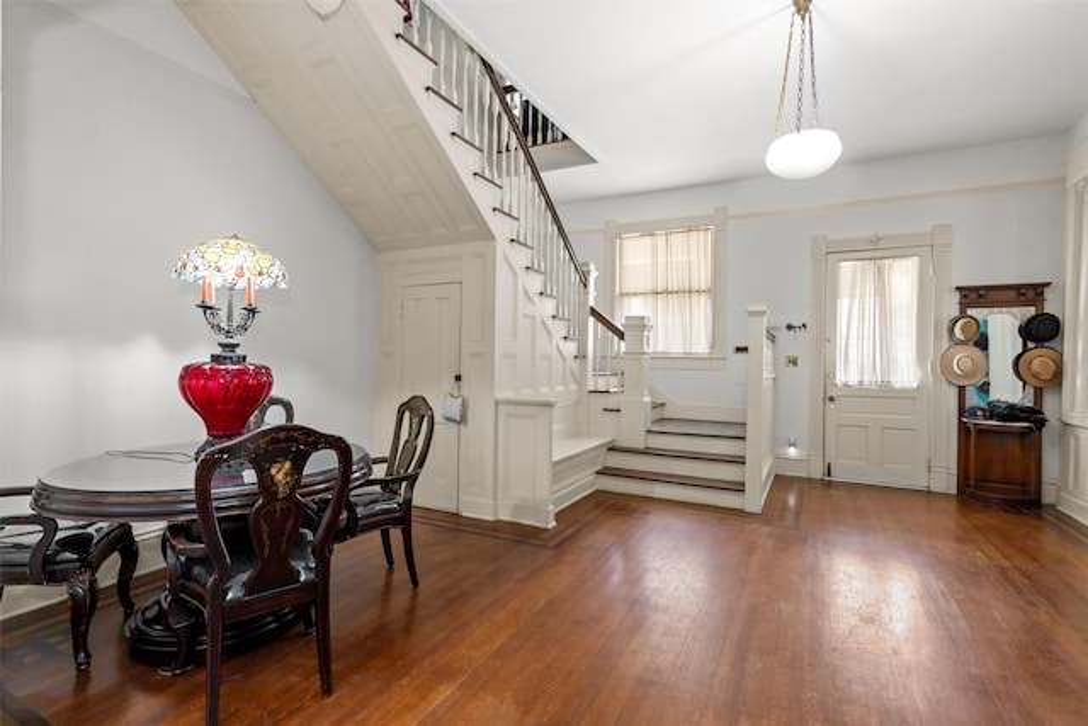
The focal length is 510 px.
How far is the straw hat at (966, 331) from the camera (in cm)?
500.4
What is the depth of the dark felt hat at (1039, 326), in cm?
469.1
